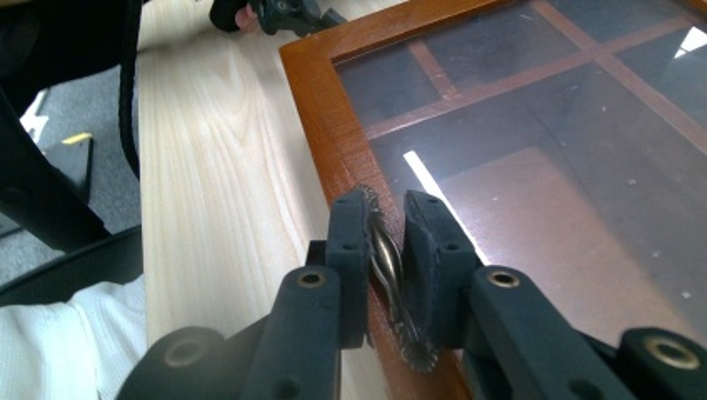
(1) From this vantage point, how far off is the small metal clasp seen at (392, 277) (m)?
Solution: The depth is 0.093 meters.
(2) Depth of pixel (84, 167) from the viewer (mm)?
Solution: Roughly 1147 millimeters.
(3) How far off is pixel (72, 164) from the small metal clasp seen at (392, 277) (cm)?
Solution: The distance is about 141.9 centimeters.
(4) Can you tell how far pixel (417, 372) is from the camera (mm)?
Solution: Roughly 84 millimeters.
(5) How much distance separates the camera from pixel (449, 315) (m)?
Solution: Somewhere near 0.078 meters.
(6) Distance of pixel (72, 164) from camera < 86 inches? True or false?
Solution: True
